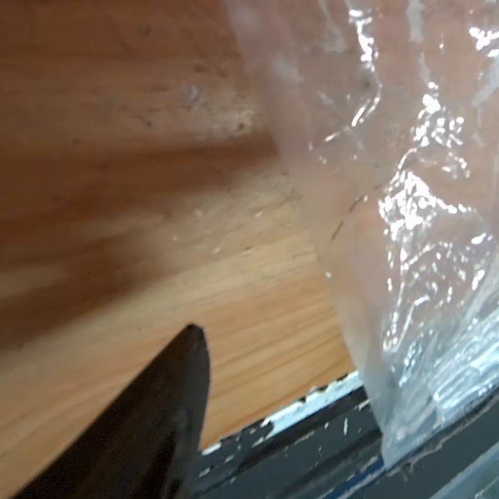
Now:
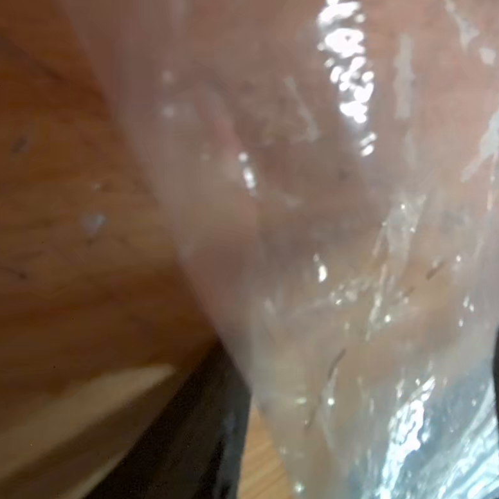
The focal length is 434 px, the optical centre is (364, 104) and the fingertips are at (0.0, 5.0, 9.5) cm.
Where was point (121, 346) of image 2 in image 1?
[209, 190]
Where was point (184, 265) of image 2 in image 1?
[250, 136]
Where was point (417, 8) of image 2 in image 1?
out of view
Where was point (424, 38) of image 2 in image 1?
out of view
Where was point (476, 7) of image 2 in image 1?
out of view
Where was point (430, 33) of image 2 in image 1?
out of view
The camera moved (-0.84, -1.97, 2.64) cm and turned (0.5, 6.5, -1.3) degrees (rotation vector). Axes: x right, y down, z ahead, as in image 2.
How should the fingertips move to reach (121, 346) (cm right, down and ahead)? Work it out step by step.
Same point in image 1: (209, 190)
Lens distortion: small
With the camera's turn undone = (209, 190) rotated by (-0.5, -6.5, 1.3) degrees = (148, 194)
Disparity in y = 194 - 346 = -152 px
Pixels from centre = 194 - 104 = 90 px
Depth = (focal length · move down - pixels from centre · move ahead) / disparity = (434 · (-1.97) - 90 · 2.64) / (-152) = (-854.98 - 237.6) / (-152) = -1092.58 / (-152) = 7.2 cm
Right of the camera ≈ -4.0 cm
Down from the camera ≈ 3.8 cm
From the fingertips = (right, down, depth) - fingertips = (-4.0, 3.8, 7.2) - (0.0, 5.0, 9.5) = (-4.0, -1.2, -2.3) cm
Between the fingers? no
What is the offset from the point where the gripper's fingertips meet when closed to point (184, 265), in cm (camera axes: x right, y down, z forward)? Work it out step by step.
Same point in image 1: (250, 136)
Lens distortion: small
With the camera's turn undone = (250, 136) rotated by (-0.5, -6.5, 1.3) degrees = (195, 138)
Disparity in y = 138 - 265 = -127 px
Pixels from centre = 138 - 104 = 34 px
Depth = (focal length · move down - pixels from centre · move ahead) / disparity = (434 · (-1.97) - 34 · 2.64) / (-127) = (-854.98 - 89.76) / (-127) = -944.74 / (-127) = 7.4 cm
Right of the camera ≈ -3.1 cm
Down from the camera ≈ 2.6 cm
From the fingertips = (right, down, depth) - fingertips = (-3.1, 2.6, 7.4) - (0.0, 5.0, 9.5) = (-3.1, -2.4, -2.1) cm
Between the fingers? no
